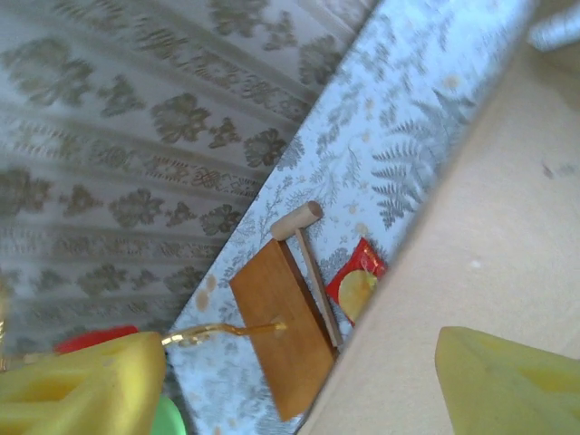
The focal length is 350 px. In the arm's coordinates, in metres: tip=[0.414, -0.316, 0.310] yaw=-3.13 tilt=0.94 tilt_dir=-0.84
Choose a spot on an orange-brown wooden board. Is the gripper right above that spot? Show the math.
Orange-brown wooden board: at (296, 355)
Spot straight below the gripper: (522, 303)
Error right in the picture ≈ -0.251 m
Error up in the picture ≈ -0.067 m
Picture right, in the arm's axes = (cos(yaw), sin(yaw)) = (cos(-3.13), sin(-3.13)) = (-1.000, -0.012)
Picture up, in the arm's axes = (-sin(yaw), cos(yaw)) = (0.012, -1.000)
Move = error right × picture right + error up × picture up = -0.251 × (-1.000, -0.012) + (-0.067) × (0.012, -1.000) = (0.250, 0.070) m
Target = tip + move = (0.414, -0.316) + (0.250, 0.070) = (0.664, -0.246) m
Length of the move = √(0.250² + 0.070²) = 0.260 m
Lined up (within 0.02 m)? 0.260 ≥ 0.02, so no
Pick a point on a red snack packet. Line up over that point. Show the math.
Red snack packet: at (351, 287)
Spot straight below the gripper: (522, 303)
Error right in the picture ≈ -0.165 m
Error up in the picture ≈ 0.016 m
Picture right, in the arm's axes = (cos(yaw), sin(yaw)) = (cos(-3.13), sin(-3.13)) = (-1.000, -0.012)
Picture up, in the arm's axes = (-sin(yaw), cos(yaw)) = (0.012, -1.000)
Move = error right × picture right + error up × picture up = -0.165 × (-1.000, -0.012) + 0.016 × (0.012, -1.000) = (0.165, -0.014) m
Target = tip + move = (0.414, -0.316) + (0.165, -0.014) = (0.579, -0.330) m
Length of the move = √(0.165² + (-0.014)²) = 0.166 m
Lined up already (within 0.02 m)? 0.166 ≥ 0.02, so no
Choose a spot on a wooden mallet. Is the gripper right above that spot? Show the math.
Wooden mallet: at (293, 224)
Spot straight below the gripper: (522, 303)
Error right in the picture ≈ -0.242 m
Error up in the picture ≈ 0.099 m
Picture right, in the arm's axes = (cos(yaw), sin(yaw)) = (cos(-3.13), sin(-3.13)) = (-1.000, -0.012)
Picture up, in the arm's axes = (-sin(yaw), cos(yaw)) = (0.012, -1.000)
Move = error right × picture right + error up × picture up = -0.242 × (-1.000, -0.012) + 0.099 × (0.012, -1.000) = (0.243, -0.096) m
Target = tip + move = (0.414, -0.316) + (0.243, -0.096) = (0.657, -0.412) m
Length of the move = √(0.243² + (-0.096)²) = 0.261 m
Lined up (within 0.02 m)? 0.261 ≥ 0.02, so no
